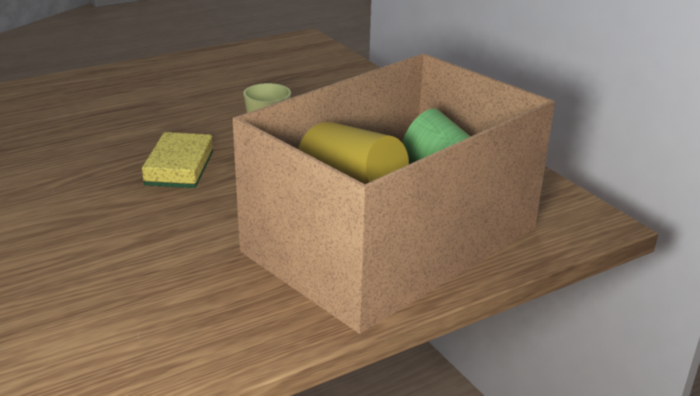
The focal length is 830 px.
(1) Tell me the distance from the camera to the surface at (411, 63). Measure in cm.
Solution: 104.3
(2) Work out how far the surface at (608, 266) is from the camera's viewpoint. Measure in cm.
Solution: 99.2
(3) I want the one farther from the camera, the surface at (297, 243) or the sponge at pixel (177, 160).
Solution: sponge at pixel (177, 160)
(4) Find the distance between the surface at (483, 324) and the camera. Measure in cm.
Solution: 164.7
